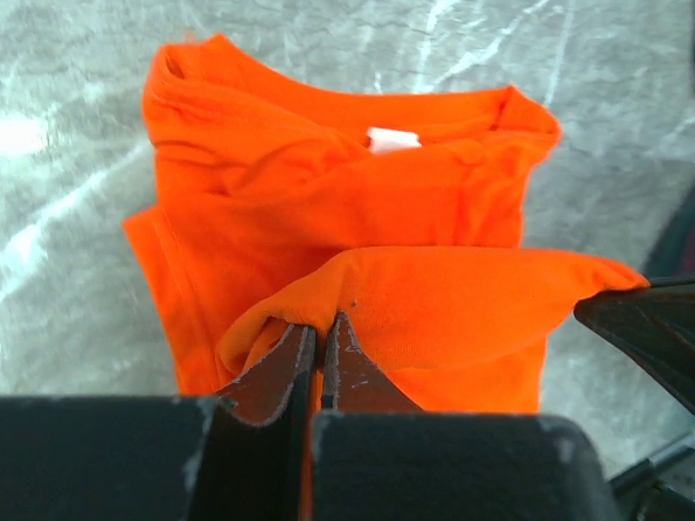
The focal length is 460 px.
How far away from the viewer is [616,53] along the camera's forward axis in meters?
0.338

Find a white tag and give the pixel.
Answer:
[391,138]

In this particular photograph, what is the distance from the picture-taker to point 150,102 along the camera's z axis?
0.597 ft

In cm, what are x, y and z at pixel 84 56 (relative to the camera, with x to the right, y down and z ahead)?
(-10.2, -7.9, 17.7)

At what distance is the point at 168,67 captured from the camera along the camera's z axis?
185mm

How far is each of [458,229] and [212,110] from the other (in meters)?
0.148

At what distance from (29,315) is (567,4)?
35.8cm

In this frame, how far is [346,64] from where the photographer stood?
0.232 m

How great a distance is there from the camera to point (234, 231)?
200 mm

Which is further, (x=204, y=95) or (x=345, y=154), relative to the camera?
(x=345, y=154)

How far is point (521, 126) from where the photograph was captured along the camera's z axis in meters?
0.276

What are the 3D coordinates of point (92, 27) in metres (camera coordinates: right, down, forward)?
(-0.099, -0.091, 0.177)

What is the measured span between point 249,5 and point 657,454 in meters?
0.536

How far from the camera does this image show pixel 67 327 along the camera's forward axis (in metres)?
0.186

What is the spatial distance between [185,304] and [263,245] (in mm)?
42

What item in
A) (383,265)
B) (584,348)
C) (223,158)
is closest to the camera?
(383,265)

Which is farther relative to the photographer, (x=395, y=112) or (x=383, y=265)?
(x=395, y=112)

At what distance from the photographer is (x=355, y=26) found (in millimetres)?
231
